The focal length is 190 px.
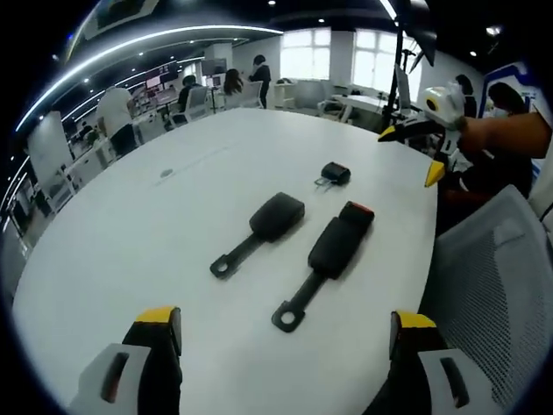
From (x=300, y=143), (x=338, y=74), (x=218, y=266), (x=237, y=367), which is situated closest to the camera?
(x=237, y=367)

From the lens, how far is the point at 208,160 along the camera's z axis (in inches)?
18.16

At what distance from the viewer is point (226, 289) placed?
19.8cm

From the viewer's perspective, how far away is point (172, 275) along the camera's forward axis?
20.8 cm

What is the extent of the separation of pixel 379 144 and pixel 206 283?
64.1cm

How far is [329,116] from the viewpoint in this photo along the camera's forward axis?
6.802ft

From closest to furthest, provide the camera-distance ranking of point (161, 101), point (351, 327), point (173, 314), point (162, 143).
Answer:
point (173, 314) → point (351, 327) → point (162, 143) → point (161, 101)

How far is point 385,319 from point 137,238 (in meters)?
0.386

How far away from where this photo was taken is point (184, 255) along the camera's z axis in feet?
0.764

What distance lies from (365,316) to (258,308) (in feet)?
0.398

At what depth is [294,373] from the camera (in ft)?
0.408

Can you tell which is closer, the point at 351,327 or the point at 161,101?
the point at 351,327

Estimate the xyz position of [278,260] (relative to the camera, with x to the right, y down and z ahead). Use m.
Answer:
(0.002, 0.066, 0.229)

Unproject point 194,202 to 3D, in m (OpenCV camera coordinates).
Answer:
(-0.152, -0.012, 0.324)

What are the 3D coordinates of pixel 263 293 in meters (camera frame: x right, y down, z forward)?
(-0.016, 0.097, 0.194)

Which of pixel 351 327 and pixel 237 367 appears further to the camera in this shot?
pixel 351 327

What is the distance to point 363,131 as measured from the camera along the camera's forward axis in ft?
2.149

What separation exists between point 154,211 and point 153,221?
33 millimetres

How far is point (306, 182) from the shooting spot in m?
0.361

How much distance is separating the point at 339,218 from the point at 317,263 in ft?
0.293

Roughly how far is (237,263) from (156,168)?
0.436 meters

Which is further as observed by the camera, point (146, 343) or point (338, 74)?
point (338, 74)

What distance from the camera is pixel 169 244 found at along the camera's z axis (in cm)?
24.7
